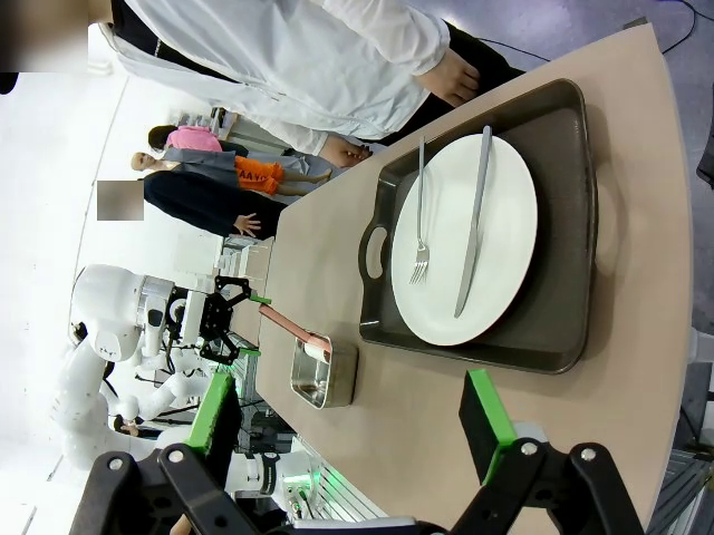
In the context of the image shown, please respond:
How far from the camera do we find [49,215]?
3.632 metres

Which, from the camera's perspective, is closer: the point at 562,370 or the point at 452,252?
the point at 562,370

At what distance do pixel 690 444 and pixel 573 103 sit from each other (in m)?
1.060

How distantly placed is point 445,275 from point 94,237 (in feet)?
15.118

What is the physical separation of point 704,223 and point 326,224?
1.055 meters

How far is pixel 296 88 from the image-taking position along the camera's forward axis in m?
0.657

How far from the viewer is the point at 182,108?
171.73 inches

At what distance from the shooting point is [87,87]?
3.803 meters

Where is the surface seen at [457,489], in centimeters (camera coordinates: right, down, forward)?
(11.4, 24.8, 41.2)

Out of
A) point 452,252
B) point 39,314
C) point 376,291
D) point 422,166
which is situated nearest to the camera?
point 452,252

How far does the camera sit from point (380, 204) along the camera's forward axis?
654 mm

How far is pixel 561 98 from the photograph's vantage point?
36.0cm

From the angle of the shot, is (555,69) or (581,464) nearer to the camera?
(581,464)

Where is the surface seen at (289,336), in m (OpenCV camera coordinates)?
(-0.175, 0.155, 1.008)

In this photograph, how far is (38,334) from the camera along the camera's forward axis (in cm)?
353.0

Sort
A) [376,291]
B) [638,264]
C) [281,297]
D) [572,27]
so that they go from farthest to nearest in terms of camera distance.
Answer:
[572,27]
[281,297]
[376,291]
[638,264]

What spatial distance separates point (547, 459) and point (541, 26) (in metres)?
1.916

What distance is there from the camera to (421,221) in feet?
1.820

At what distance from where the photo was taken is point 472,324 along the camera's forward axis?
0.427 m

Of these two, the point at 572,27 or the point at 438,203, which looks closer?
the point at 438,203

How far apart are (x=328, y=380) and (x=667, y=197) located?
53.3 cm

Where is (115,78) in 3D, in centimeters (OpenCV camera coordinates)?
(-300.6, -242.4, 396.5)

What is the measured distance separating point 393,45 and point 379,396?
20.47 inches
